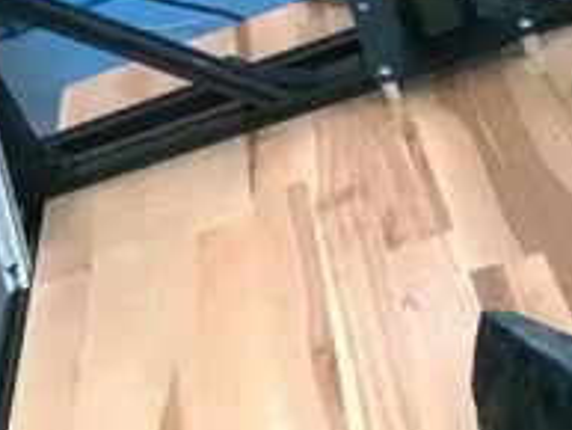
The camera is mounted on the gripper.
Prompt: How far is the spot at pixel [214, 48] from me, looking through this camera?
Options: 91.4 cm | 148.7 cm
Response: 91.4 cm

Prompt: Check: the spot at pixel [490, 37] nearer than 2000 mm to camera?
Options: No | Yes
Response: Yes

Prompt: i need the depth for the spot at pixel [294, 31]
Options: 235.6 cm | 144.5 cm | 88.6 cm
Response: 88.6 cm

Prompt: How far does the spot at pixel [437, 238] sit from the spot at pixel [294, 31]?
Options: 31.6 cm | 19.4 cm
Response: 31.6 cm

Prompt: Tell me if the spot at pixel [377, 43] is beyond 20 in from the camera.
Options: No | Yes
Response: Yes

